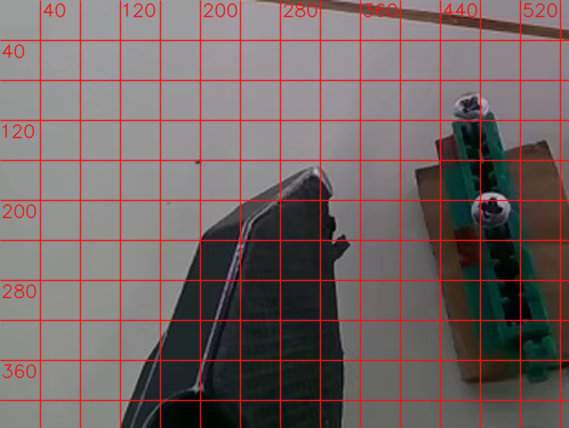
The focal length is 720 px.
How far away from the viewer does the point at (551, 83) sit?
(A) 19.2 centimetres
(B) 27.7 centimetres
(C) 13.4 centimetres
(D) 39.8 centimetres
C
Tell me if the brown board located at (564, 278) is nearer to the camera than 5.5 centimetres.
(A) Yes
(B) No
B
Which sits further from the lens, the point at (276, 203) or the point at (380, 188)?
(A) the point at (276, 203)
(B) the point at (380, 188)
B
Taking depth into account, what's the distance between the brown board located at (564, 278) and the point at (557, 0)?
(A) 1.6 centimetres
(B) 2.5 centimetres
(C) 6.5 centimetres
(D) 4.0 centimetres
C
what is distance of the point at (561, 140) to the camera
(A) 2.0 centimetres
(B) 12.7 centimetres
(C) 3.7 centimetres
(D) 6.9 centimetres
B
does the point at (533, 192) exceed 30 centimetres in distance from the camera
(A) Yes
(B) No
B
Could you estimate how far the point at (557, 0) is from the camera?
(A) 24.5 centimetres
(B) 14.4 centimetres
B
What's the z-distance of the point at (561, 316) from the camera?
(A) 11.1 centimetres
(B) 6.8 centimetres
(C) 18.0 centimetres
A
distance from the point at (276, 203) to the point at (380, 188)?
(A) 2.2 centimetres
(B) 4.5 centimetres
B
